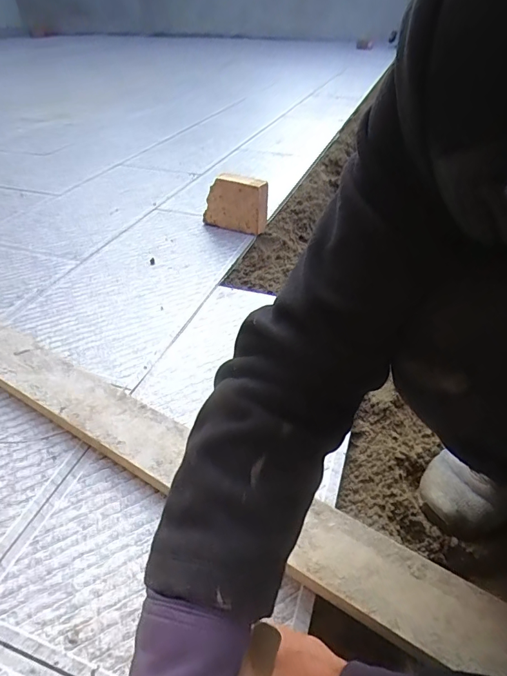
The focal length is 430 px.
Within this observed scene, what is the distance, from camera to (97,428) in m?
0.515

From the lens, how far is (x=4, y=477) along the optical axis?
49.9 cm

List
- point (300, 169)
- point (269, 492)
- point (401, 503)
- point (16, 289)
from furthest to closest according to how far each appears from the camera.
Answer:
1. point (300, 169)
2. point (16, 289)
3. point (401, 503)
4. point (269, 492)

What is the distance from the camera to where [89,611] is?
38.9 cm

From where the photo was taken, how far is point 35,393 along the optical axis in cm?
55.7

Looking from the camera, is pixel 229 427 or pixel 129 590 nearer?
pixel 229 427

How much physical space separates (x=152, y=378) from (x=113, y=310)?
20.4 centimetres

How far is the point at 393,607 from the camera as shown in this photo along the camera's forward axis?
1.208ft

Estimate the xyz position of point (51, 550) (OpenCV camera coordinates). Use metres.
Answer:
(-0.202, 0.213, 0.432)

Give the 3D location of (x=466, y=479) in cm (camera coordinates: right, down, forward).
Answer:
(26.2, 17.4, 52.8)

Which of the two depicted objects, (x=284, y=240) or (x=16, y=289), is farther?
(x=284, y=240)

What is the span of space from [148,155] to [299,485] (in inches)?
59.80

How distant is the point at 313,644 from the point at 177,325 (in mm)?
508

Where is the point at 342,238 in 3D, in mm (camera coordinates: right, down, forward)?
(55, -61, 265)

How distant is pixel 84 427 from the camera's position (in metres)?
0.522

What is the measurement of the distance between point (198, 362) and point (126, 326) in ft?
0.522

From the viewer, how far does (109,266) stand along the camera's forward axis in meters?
0.890

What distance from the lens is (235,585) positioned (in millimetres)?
241

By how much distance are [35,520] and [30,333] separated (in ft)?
1.133

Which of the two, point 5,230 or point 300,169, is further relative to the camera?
point 300,169

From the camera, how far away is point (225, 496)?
0.262 metres

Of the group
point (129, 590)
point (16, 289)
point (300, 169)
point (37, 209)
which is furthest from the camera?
point (300, 169)

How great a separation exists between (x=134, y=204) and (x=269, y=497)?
3.476ft
